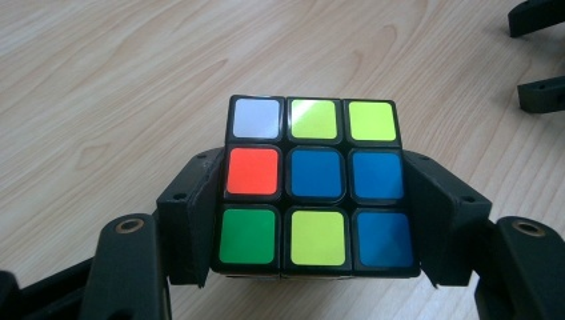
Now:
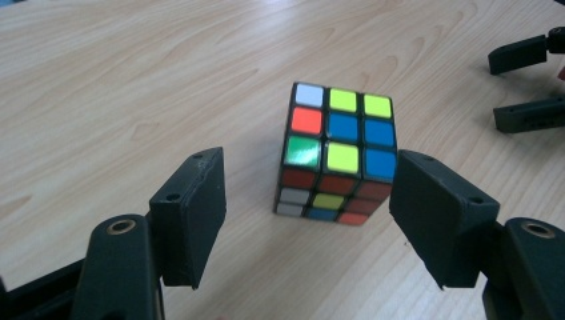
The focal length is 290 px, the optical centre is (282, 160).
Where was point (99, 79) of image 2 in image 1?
[33, 92]
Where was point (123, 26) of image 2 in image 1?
[58, 18]
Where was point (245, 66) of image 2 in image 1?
[212, 56]
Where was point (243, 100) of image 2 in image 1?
[210, 102]
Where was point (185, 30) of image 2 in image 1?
[136, 16]
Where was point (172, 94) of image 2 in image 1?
[124, 102]
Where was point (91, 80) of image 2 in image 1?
[23, 94]
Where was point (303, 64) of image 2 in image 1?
[281, 47]
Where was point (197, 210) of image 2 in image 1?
on the gripper
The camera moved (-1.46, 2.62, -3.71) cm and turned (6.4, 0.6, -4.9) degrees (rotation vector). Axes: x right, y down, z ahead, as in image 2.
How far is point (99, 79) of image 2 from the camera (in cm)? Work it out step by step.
Match in image 1: (33, 92)
Lens distortion: small
Without the rotation = (33, 92) rotated by (-6.4, -0.6, 4.9) degrees = (39, 104)
Parallax in x = 39 - 99 = -60 px
Pixels from centre = 39 - 282 = -243 px
Depth = (focal length * move right - pixels from centre * move ahead) / parallax = (290 * (-1.46) - (-243) * (-3.71)) / (-60) = (-423.4 - 901.53) / (-60) = -1324.93 / (-60) = 22.1 cm
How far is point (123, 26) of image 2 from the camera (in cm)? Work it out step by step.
Match in image 1: (58, 18)
Lens distortion: small
Without the rotation = (58, 18) rotated by (-6.4, -0.6, 4.9) degrees = (76, 38)
Parallax in x = 76 - 123 = -47 px
Pixels from centre = 76 - 282 = -206 px
Depth = (focal length * move right - pixels from centre * move ahead) / parallax = (290 * (-1.46) - (-206) * (-3.71)) / (-47) = (-423.4 - 764.26) / (-47) = -1187.66 / (-47) = 25.3 cm
